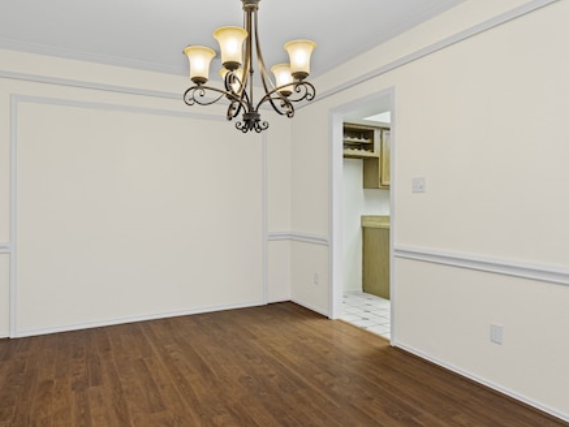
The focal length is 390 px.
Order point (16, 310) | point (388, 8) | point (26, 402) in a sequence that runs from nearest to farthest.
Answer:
point (26, 402) < point (388, 8) < point (16, 310)

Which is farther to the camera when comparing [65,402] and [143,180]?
[143,180]

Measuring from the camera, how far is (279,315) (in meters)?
4.23

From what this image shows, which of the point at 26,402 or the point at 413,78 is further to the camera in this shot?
the point at 413,78

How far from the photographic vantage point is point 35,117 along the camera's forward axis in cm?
344

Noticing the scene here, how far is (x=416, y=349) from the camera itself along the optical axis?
10.4ft

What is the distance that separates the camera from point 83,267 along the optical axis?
3681mm

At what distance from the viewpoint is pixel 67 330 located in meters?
3.61

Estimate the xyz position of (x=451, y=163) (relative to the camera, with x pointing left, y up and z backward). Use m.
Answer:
(-1.19, 0.36, -2.89)

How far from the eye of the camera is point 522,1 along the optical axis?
241 cm

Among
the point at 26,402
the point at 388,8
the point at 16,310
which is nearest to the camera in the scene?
the point at 26,402

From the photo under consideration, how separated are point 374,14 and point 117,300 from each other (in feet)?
11.2

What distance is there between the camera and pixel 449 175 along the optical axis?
9.51ft

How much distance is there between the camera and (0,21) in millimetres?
2860

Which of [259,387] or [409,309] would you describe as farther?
[409,309]

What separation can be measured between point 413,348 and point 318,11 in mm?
2692

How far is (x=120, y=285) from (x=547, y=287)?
3.50 metres

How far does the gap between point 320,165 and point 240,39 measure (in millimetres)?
2427

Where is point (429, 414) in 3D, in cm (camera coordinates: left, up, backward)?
(-81, -114, -229)

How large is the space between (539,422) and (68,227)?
383cm

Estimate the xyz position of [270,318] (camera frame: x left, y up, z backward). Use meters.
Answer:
(0.16, -1.10, -4.14)

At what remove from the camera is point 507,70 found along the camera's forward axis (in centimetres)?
251

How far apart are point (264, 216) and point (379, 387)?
8.10 feet
